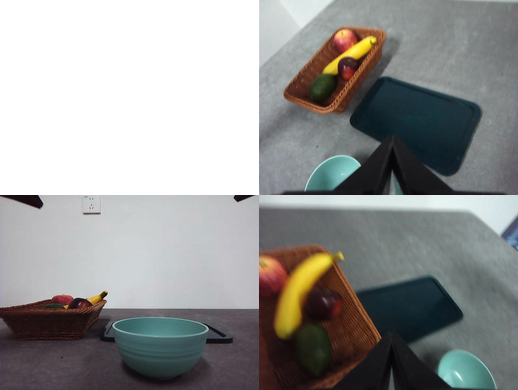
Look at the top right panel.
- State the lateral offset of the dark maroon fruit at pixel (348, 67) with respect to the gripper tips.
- left 4.5 inches
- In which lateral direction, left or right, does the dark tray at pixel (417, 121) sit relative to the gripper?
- right
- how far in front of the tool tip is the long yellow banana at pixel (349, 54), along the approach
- ~16.3 inches
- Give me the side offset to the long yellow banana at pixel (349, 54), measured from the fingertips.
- left 4.6 inches
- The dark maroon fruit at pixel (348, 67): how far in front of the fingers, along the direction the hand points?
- ~14.4 inches
